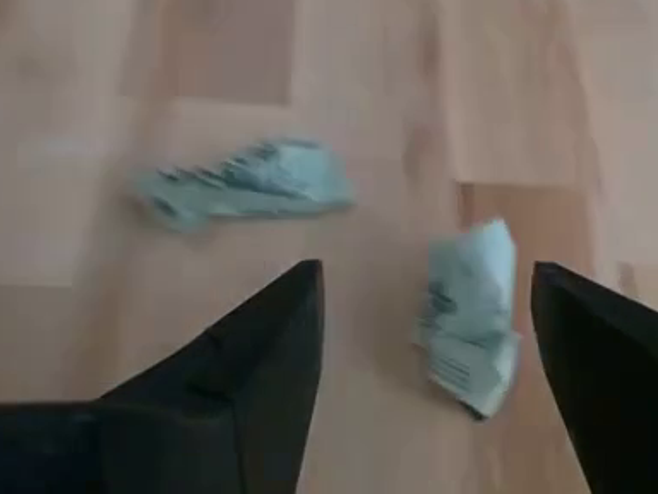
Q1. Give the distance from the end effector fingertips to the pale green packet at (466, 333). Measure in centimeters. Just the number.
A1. 2.5

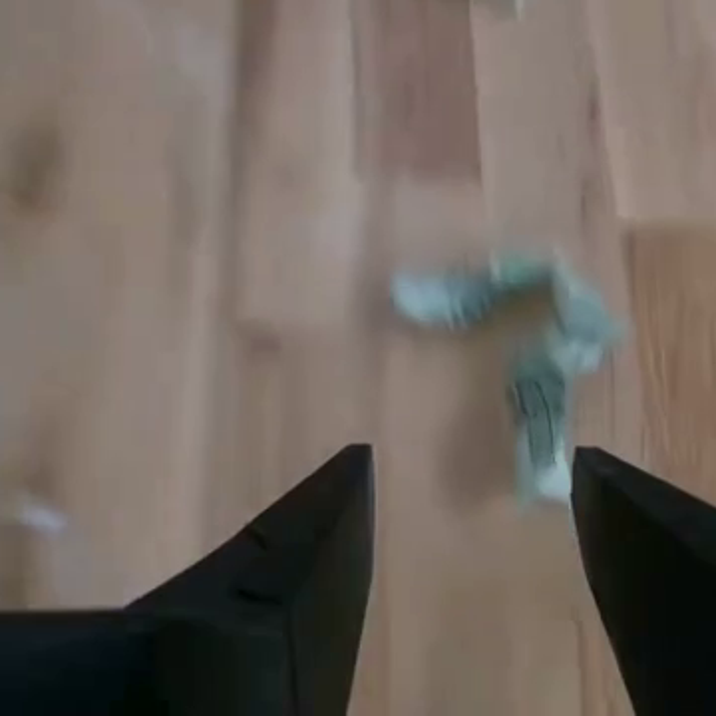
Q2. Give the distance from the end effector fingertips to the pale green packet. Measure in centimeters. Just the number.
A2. 9.8

